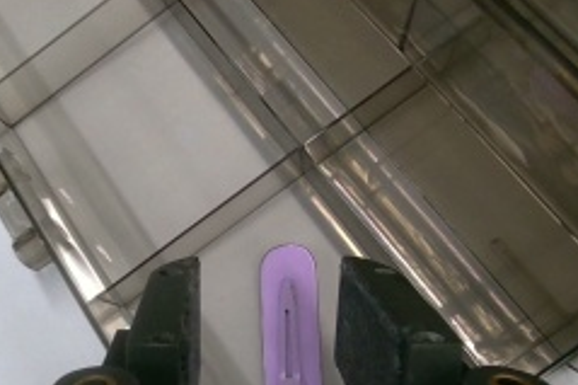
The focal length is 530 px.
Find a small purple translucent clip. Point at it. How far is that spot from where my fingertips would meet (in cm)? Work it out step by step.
Where the fingertips would meet: pixel (270, 303), depth ≈ 11.2 cm
Small purple translucent clip: pixel (291, 354), depth ≈ 13.5 cm
Ahead = object depth − fingertip depth = 13.5 − 11.2 = 2.3 cm
Right of the fingertips ≈ 0.7 cm
Down from the fingertips ≈ 1.4 cm
Straight-line distance = √(ahead² + right² + down²) = √(2.3² + 0.7² + 1.4²) = 2.8 cm
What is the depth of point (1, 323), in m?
0.156
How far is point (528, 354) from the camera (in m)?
0.130
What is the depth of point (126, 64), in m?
0.165
